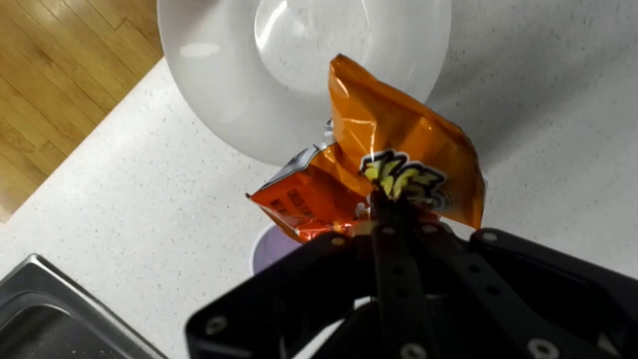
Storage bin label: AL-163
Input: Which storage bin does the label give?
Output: The label gives storage bin AL-163.
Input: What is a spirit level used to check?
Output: It is used to check whether a surface is level or upright.
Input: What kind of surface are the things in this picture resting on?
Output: They are on a pale, speckled countertop.
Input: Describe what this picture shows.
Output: A black gripper holds a shiny orange packet above a pale counter, with a whitish bowl, a purple round item and the edge of a metal sink nearby.
Input: Which of pixel <74, 251> and the orange packet near <369, 142> is at the front, depth-wise?
Output: Pixel <74, 251> and the orange packet near <369, 142> differ in depth, and the closer of them is the orange packet near <369, 142>.
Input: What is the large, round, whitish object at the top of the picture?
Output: A bowl
